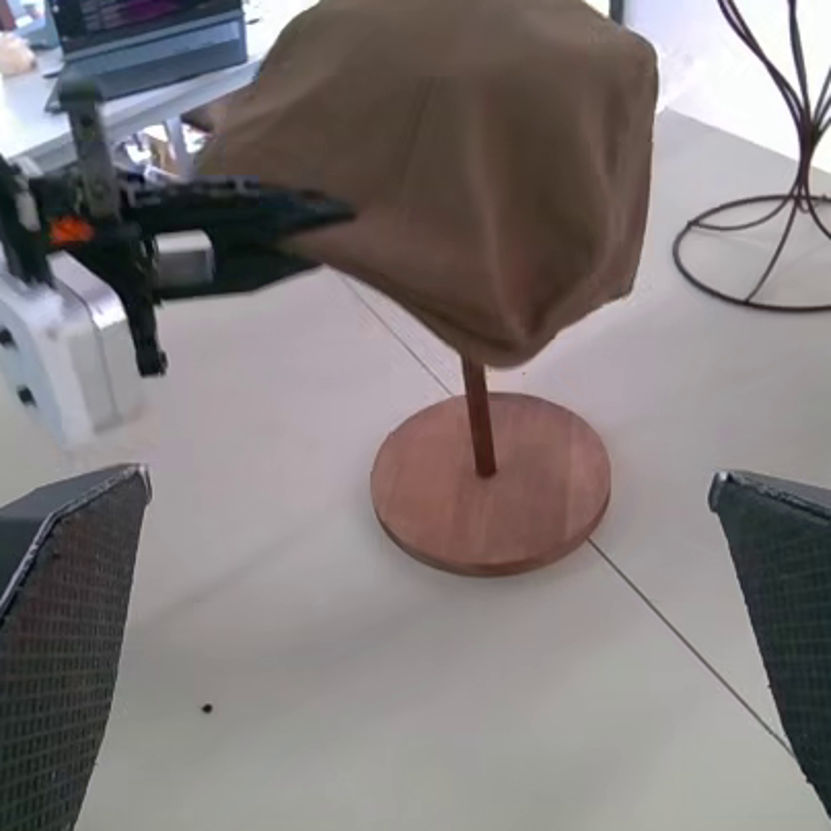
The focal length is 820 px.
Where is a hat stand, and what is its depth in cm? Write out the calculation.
Location: (492, 484)
Endpoints: (393, 434), (589, 534)
Size in pixels = sqrt((589 - 393)^2 + (534 - 434)^2) = 220 px
True size: about 13.8 cm
Depth = focal length * true size / size in pixels = 820 * 13.8 / 220 = 51.4 cm
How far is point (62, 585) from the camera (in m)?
0.07
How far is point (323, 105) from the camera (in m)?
0.32
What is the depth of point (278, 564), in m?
0.48
